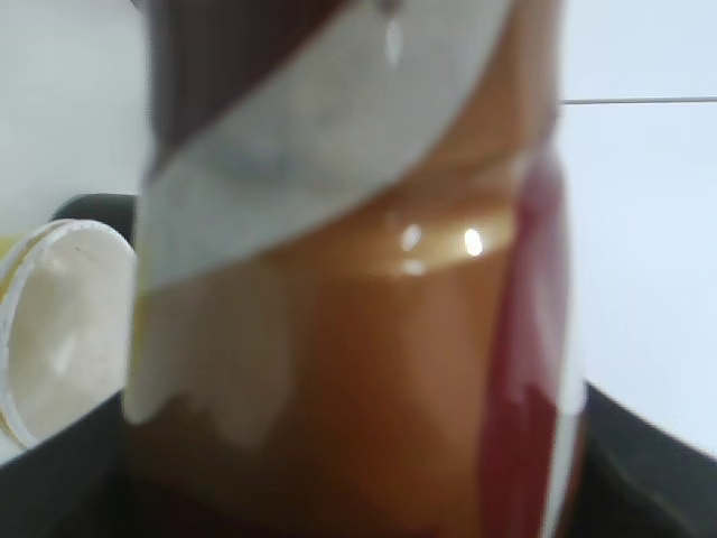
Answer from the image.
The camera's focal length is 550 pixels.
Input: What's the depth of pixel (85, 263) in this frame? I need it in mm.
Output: 164 mm
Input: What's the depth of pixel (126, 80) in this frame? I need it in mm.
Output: 306 mm
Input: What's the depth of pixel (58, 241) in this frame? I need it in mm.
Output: 150 mm
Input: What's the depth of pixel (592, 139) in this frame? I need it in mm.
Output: 459 mm
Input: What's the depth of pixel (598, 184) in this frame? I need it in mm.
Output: 456 mm
